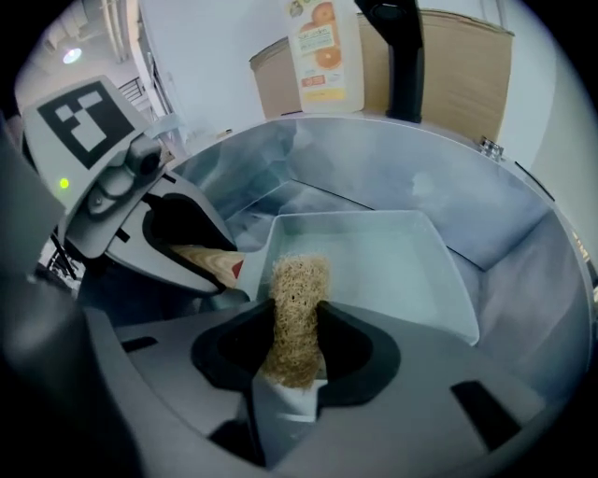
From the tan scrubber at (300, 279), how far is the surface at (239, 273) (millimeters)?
63
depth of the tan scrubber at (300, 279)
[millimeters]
101
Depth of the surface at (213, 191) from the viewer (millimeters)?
207
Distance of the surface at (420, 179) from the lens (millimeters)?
131
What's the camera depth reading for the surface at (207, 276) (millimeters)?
105
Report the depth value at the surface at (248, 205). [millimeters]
270
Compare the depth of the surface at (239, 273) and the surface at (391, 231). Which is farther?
surface at (391, 231)
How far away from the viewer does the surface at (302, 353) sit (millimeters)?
80
